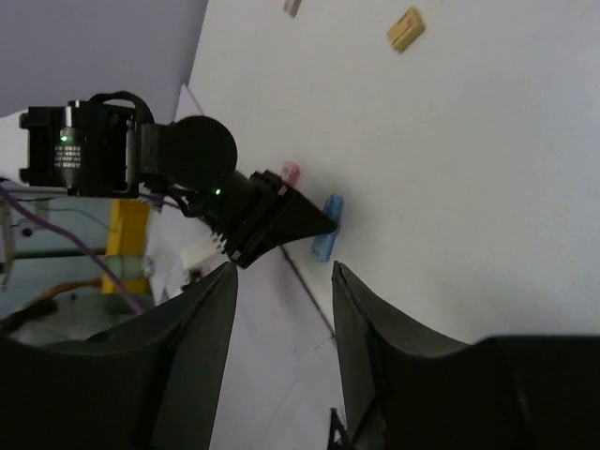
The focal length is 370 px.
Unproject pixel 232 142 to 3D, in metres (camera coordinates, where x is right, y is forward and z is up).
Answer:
(-0.052, 0.282, 0.067)

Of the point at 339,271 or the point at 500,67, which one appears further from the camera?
the point at 500,67

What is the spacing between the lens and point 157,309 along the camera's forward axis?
0.10 metres

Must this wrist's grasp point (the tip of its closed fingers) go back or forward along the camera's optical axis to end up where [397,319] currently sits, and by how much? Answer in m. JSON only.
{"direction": "back", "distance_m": 0.060}

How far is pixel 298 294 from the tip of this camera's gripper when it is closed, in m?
0.35

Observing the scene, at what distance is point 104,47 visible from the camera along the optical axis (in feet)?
2.50

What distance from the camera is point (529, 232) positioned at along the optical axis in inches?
10.49

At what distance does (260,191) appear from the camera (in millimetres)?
374

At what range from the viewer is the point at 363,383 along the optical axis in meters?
0.08

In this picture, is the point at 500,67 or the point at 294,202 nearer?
the point at 500,67

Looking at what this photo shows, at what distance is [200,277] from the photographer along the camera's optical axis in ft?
1.29

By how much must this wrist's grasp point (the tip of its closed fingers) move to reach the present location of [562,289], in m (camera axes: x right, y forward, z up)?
(0.187, 0.100, -0.024)

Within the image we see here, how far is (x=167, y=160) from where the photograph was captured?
26.2 cm

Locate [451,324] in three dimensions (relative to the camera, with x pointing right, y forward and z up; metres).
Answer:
(0.131, 0.317, -0.082)

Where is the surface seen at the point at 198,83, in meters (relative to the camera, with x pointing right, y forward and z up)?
(-0.223, 0.798, 0.320)

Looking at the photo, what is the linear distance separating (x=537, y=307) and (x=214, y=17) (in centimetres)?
75.3

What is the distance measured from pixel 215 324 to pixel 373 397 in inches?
2.24

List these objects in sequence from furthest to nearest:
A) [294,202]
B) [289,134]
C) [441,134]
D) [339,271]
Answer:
1. [289,134]
2. [294,202]
3. [441,134]
4. [339,271]

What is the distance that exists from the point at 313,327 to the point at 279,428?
190 mm

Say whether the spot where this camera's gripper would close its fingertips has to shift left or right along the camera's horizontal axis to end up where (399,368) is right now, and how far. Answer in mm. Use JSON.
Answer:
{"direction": "right", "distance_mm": 20}

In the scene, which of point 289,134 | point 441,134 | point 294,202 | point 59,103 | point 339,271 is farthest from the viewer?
point 59,103

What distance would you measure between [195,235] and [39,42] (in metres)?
0.48

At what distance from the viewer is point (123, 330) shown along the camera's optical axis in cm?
8.1

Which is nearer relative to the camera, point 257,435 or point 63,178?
point 63,178

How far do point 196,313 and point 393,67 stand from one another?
35.1 centimetres

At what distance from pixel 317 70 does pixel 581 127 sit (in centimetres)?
30.9

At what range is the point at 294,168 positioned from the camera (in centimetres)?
49.3
